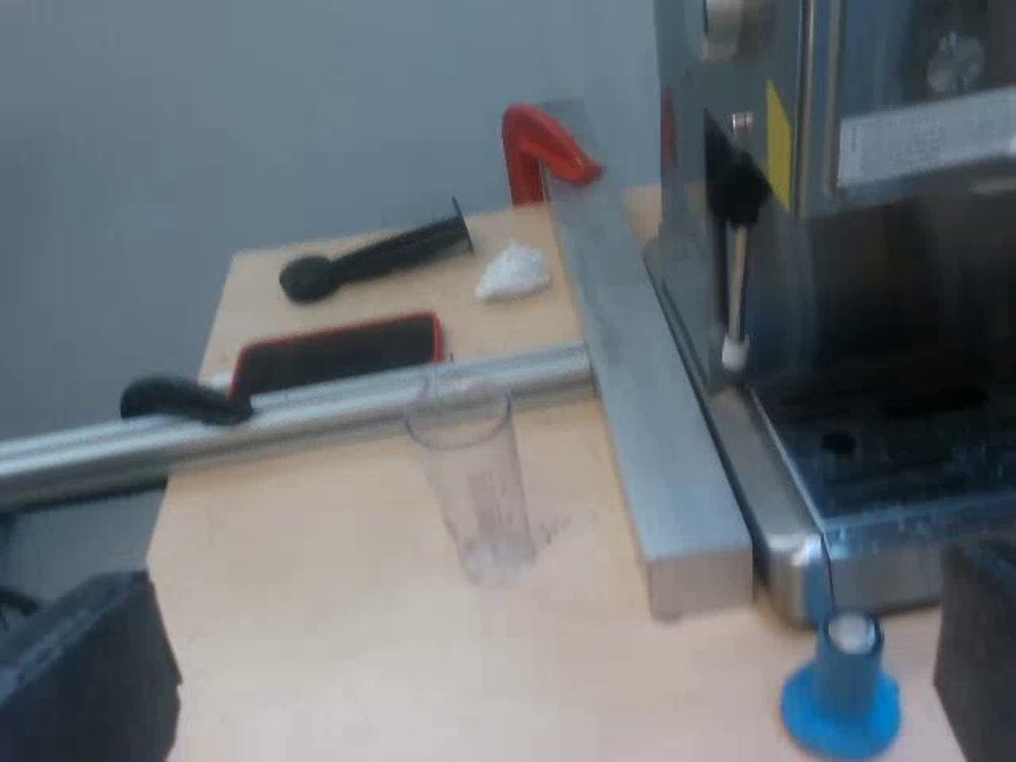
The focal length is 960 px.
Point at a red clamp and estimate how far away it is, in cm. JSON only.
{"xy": [537, 142], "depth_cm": 80.3}
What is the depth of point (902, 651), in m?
0.45
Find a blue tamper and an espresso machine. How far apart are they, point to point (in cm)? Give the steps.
Blue tamper: at (842, 705), depth ≈ 39.9 cm
Espresso machine: at (831, 261), depth ≈ 48.5 cm
Gap across the image ≈ 19.7 cm
Depth gap = 48.5 - 39.9 = 8.6 cm
Total distance = sqrt(gap across the image^2 + depth gap^2) = sqrt(19.7^2 + 8.6^2) = 21.5 cm
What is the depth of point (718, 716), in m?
0.44
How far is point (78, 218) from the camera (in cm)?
121.5
